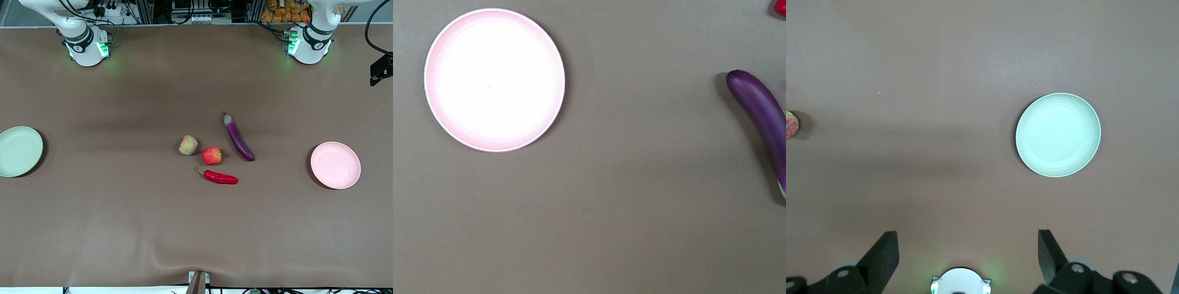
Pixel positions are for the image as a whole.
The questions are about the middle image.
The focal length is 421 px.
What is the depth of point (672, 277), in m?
0.680
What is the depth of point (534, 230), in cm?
66.7
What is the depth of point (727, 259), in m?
0.669
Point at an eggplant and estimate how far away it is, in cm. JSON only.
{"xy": [768, 132], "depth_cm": 58.6}
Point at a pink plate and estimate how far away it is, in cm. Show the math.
Position in the image: (494, 79)
Edge pixels: (494, 9), (494, 151)
Size in the image = 151 - 9 = 142 px
Actual size ≈ 19.8 cm
Distance from the camera = focal length * actual size / size in the image = 421 * 19.8 / 142 = 58.7 cm
